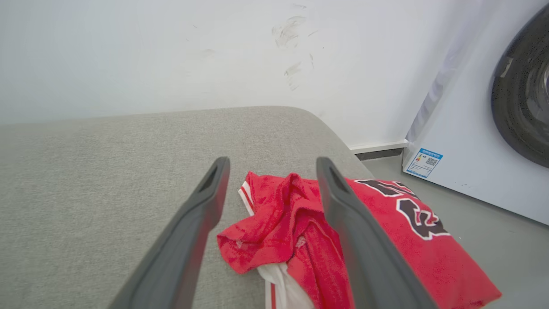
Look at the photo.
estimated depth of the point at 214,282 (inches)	6.7
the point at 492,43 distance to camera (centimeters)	50.4
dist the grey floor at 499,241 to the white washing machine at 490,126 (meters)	0.367
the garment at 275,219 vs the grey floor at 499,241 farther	grey floor
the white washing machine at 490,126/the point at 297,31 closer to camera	point at 297,31
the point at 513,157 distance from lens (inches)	24.5
